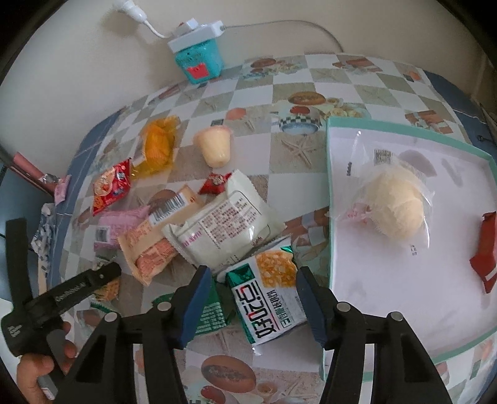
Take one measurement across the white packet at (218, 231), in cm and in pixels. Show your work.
Real span ≈ 8.2 cm
Endpoints: (185, 258), (261, 198)
Span in pixels = √((261 − 185)² + (258 − 198)²) = 97 px
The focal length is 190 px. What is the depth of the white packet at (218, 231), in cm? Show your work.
Depth = focal length × real span ÷ span in pixels = 190 × 8.2 ÷ 97 = 16.1 cm
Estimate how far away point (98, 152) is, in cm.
35.4
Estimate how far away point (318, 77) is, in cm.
23.9
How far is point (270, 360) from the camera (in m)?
0.127
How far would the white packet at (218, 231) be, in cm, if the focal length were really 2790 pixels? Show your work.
Depth = focal length × real span ÷ span in pixels = 2790 × 8.2 ÷ 97 = 235.9 cm
